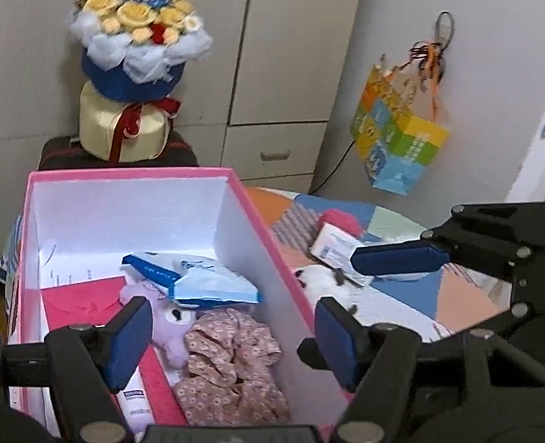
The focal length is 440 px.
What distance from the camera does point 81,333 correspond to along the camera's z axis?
100 millimetres

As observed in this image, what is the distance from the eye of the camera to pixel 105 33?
0.65 m

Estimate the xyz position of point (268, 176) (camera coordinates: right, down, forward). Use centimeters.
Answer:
(-1.0, -14.1, 137.7)

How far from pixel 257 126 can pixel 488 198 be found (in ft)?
2.21

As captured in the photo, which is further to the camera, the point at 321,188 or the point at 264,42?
the point at 321,188

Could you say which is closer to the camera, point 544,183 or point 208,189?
point 208,189

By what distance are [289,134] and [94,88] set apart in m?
0.69

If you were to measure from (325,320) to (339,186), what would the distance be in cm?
129.2

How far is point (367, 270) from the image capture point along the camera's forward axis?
247 millimetres

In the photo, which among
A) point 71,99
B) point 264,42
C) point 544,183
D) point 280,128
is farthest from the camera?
point 280,128

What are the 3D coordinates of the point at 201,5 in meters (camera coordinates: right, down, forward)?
(-0.160, -0.512, 0.941)

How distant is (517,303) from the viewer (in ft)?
0.54

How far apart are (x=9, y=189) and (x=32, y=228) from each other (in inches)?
30.26

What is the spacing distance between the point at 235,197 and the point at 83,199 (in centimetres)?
15.2

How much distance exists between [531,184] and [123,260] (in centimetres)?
80.8

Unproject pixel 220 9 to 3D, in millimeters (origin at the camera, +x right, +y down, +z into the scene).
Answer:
(-118, -512, 968)

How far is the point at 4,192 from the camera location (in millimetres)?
971

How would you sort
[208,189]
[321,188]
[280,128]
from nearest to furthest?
[208,189]
[280,128]
[321,188]

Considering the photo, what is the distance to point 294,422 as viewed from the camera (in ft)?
1.09

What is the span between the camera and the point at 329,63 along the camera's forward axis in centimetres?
122.2

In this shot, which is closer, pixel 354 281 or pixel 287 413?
pixel 287 413

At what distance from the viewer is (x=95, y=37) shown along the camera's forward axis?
64.2 cm

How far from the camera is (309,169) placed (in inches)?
56.80
